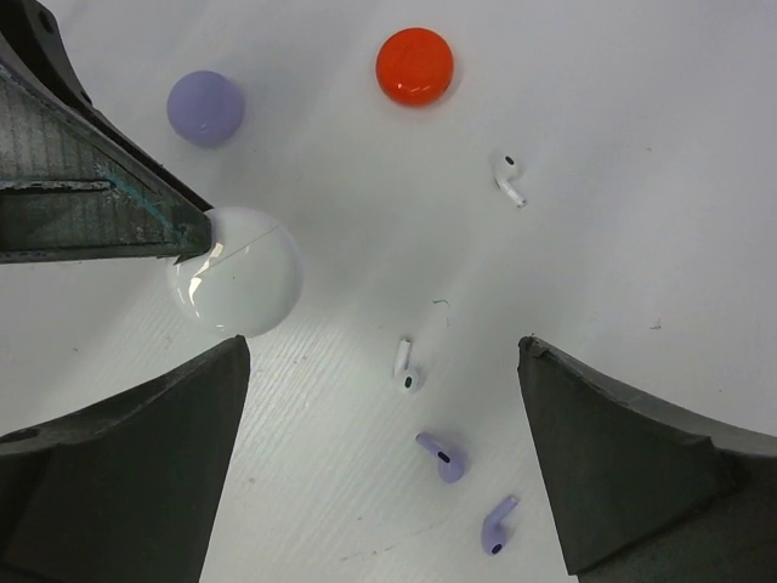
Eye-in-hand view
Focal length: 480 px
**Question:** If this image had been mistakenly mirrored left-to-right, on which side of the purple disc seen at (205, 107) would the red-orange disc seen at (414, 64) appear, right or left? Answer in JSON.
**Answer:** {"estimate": "left"}

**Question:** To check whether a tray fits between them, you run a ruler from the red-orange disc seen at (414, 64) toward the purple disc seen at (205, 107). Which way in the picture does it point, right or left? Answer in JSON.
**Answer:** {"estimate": "left"}

